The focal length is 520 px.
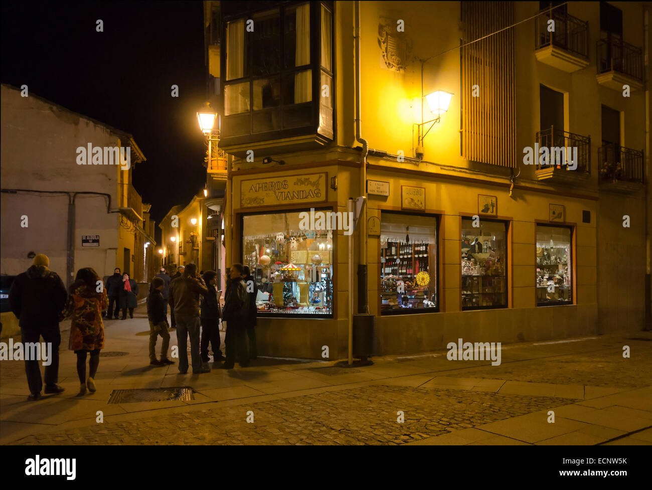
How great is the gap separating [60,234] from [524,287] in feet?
64.4

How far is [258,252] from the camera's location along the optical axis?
1135cm

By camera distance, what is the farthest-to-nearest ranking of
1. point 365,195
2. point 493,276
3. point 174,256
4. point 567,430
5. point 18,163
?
point 174,256 > point 18,163 > point 493,276 > point 365,195 > point 567,430

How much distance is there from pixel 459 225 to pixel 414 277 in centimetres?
180

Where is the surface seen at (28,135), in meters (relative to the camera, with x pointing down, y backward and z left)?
(-4.89, -23.20, 13.24)

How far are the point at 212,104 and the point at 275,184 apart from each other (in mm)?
11581

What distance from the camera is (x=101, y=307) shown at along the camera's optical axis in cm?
752

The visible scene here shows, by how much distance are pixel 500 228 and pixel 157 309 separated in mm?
8625

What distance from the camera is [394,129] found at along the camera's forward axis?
1142 cm

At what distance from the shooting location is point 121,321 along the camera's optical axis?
1733 centimetres

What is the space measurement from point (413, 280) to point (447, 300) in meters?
1.01

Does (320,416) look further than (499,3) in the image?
No

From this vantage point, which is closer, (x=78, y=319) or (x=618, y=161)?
(x=78, y=319)

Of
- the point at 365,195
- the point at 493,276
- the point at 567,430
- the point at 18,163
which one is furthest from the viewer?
the point at 18,163

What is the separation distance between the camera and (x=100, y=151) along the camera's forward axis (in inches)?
974

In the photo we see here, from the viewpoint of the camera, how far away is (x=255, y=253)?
11.4m

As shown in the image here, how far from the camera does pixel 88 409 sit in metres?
6.62

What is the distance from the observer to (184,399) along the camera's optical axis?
285 inches

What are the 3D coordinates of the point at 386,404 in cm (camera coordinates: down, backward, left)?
(212, -695, -81)

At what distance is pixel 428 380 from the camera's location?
8.63m

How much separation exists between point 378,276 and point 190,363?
418cm

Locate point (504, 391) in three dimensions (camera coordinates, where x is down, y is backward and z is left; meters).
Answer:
(2.17, -7.72, -2.65)
